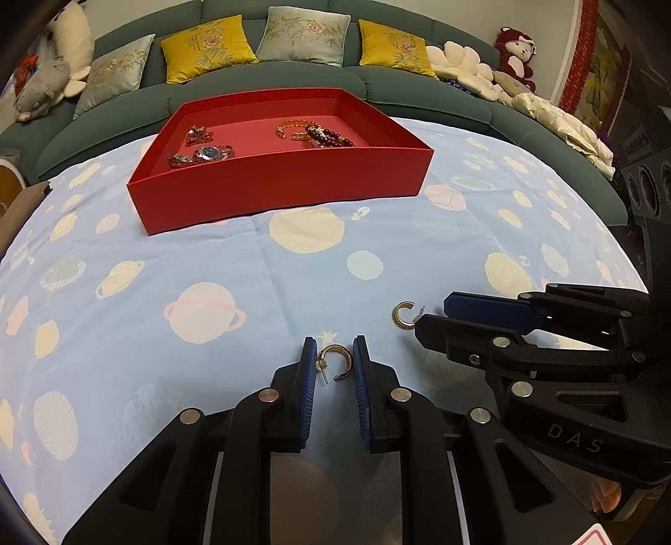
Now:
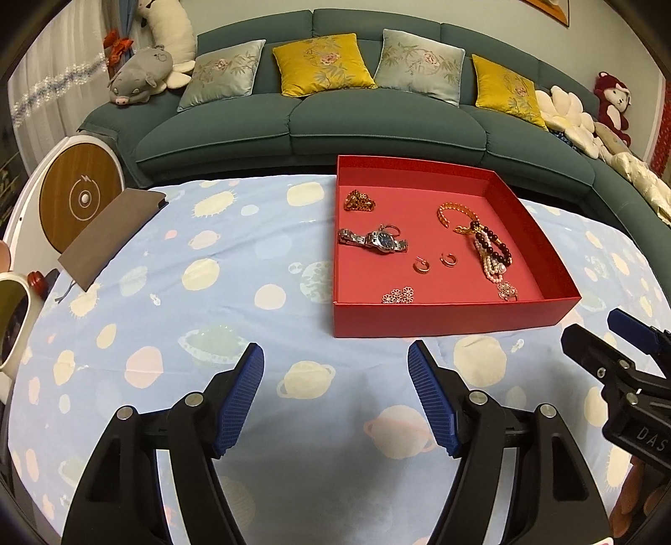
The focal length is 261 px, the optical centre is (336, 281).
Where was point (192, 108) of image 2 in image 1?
[86, 113]
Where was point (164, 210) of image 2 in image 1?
[49, 195]
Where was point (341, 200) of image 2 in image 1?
[182, 138]
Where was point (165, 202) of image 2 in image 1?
[49, 189]
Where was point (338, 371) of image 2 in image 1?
[147, 263]
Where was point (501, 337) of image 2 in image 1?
[337, 206]
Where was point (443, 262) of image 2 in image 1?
hidden
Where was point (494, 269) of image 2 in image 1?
hidden
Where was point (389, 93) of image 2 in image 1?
[268, 64]
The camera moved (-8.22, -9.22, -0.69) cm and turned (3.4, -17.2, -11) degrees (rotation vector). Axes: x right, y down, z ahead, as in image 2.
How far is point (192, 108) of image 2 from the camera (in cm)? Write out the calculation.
In image 1: (86, 113)
Lens distortion: too large to triangulate
Depth ≈ 86.1 cm
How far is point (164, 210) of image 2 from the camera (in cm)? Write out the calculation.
In image 1: (49, 195)
Lens distortion: too large to triangulate
Depth ≈ 33.9 cm
